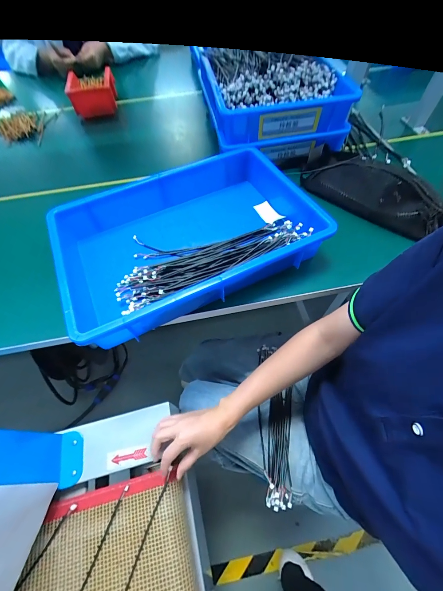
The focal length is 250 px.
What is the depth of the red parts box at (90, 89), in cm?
86.6
